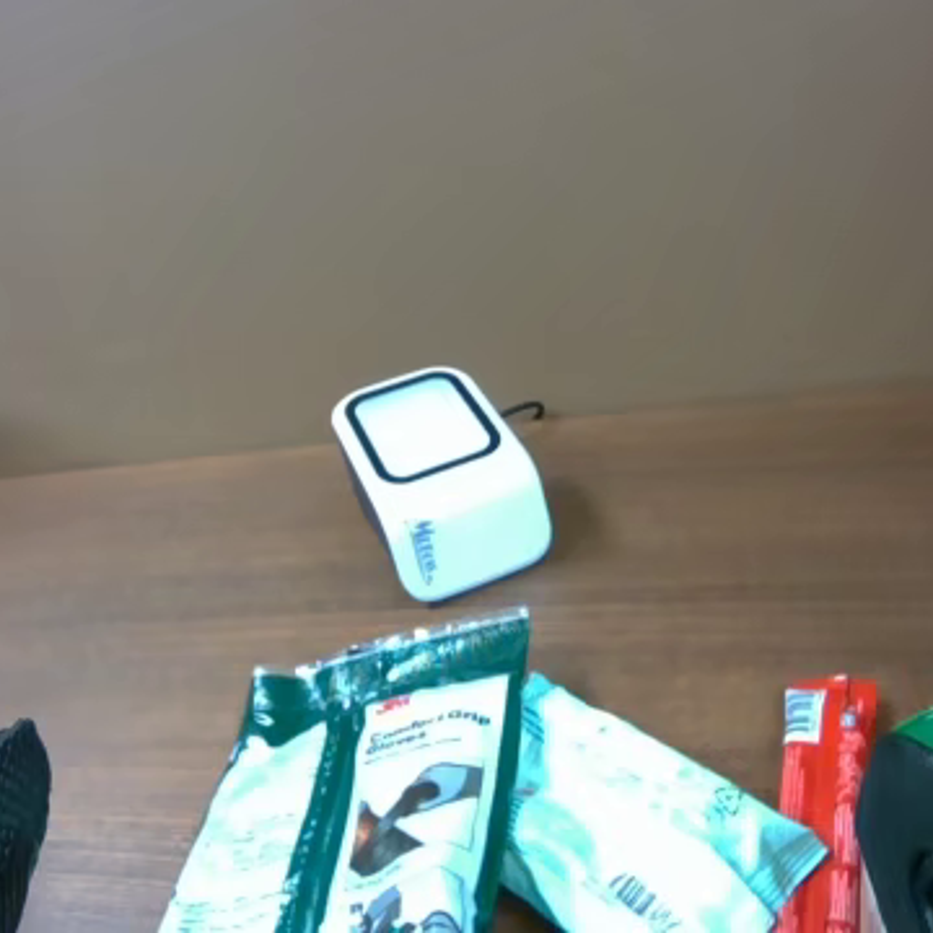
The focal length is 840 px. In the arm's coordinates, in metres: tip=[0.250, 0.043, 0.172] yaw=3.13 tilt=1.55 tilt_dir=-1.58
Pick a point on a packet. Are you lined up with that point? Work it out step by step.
Packet: pixel (353, 828)
Spot straight below the gripper: below the image
Error right in the image ≈ -0.068 m
Error up in the image ≈ 0.137 m
Image right, in the arm's axes = (cos(yaw), sin(yaw)) = (cos(3.13), sin(3.13)) = (-1.000, 0.012)
Image up, in the arm's axes = (-sin(yaw), cos(yaw)) = (-0.012, -1.000)
Move = error right · image right + error up · image up = -0.068 · (-1.000, 0.012) + 0.137 · (-0.012, -1.000) = (0.066, -0.138) m
Target = tip + move = (0.250, 0.043) + (0.066, -0.138) = (0.316, -0.095) m
Length of the move = √(0.066² + (-0.138)²) = 0.153 m
Lined up (within 0.02 m)? 0.153 ≥ 0.02, so no
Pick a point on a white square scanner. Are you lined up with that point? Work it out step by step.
White square scanner: pixel (447, 480)
Spot straight below the gripper: below the image
Error right in the image ≈ -0.031 m
Error up in the image ≈ 0.325 m
Image right, in the arm's axes = (cos(yaw), sin(yaw)) = (cos(3.13), sin(3.13)) = (-1.000, 0.012)
Image up, in the arm's axes = (-sin(yaw), cos(yaw)) = (-0.012, -1.000)
Move = error right · image right + error up · image up = -0.031 · (-1.000, 0.012) + 0.325 · (-0.012, -1.000) = (0.027, -0.325) m
Target = tip + move = (0.250, 0.043) + (0.027, -0.325) = (0.277, -0.282) m
Length of the move = √(0.027² + (-0.325)²) = 0.326 m
Lined up (within 0.02 m)? 0.326 ≥ 0.02, so no
